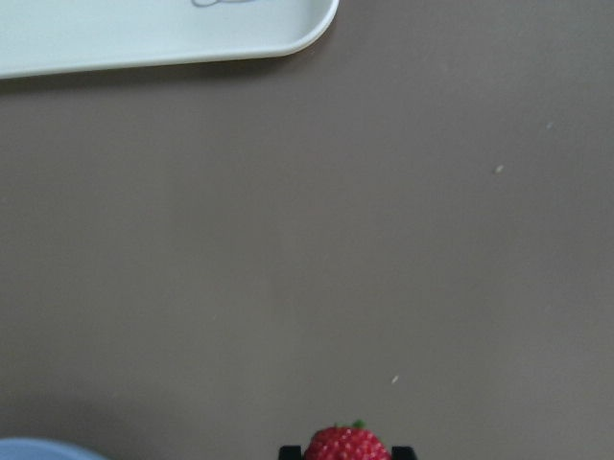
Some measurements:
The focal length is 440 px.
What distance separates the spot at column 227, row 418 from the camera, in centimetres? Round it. 25cm
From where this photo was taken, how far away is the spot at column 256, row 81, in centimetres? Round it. 25cm
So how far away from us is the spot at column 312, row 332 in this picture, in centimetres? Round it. 24cm
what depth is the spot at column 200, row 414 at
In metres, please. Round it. 0.25m
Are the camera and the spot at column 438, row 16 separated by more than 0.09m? Yes
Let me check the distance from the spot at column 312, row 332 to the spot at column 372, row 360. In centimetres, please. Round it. 4cm
